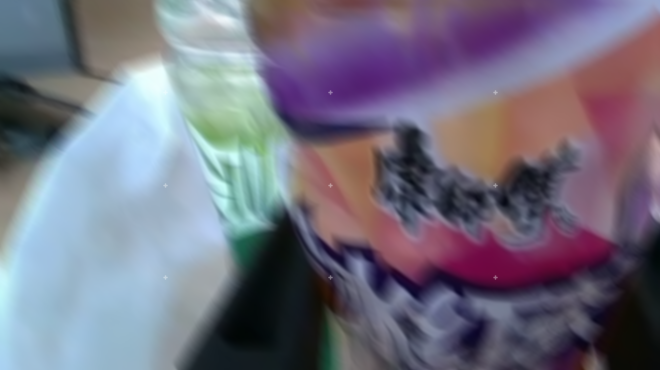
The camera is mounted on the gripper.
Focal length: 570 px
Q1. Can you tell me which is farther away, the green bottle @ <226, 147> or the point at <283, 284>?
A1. green bottle @ <226, 147>

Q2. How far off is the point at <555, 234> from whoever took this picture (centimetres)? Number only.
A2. 6.8

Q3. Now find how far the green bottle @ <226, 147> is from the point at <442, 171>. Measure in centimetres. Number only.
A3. 10.4

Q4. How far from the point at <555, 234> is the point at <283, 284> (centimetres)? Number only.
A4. 4.5

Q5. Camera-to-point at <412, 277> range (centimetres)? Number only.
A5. 7.5

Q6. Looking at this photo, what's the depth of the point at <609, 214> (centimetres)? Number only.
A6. 6.8

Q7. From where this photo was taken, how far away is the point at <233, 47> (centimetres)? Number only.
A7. 14.5

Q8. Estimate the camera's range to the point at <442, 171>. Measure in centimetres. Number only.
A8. 6.5

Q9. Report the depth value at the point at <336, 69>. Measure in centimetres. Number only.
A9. 6.4

